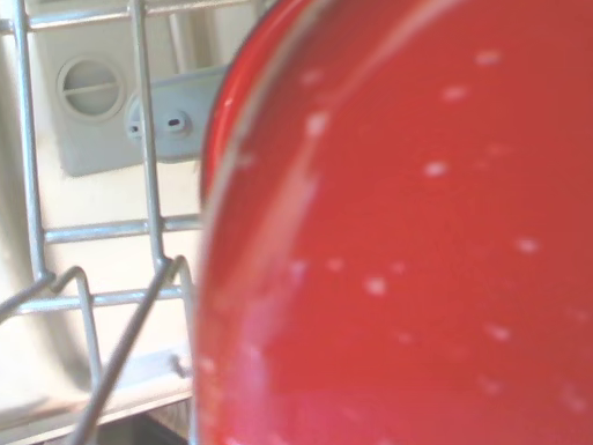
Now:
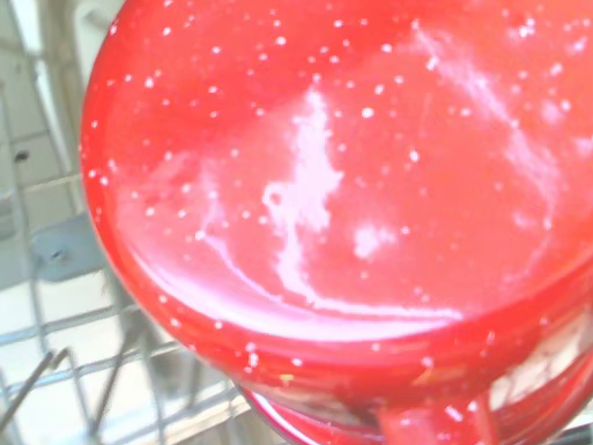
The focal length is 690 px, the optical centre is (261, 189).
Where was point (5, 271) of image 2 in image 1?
[92, 151]
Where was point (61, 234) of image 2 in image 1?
[193, 104]
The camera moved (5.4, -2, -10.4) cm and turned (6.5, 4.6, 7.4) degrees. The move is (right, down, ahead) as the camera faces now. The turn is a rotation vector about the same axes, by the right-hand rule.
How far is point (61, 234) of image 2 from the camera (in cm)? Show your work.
In image 1: (193, 104)
Lens distortion: small
With the camera's turn undone = (193, 104) rotated by (-6.5, -4.6, -7.4) degrees = (132, 195)
Disparity in x = 132 - 61 = 71 px
Pixels from centre = 132 - 261 = -129 px
Depth = (focal length · move right - pixels from centre · move ahead) / disparity = (690 · 5.4 - (-129) · (-10.4)) / 71 = (3726 - 1341.6) / 71 = 2384.4 / 71 = 33.6 cm
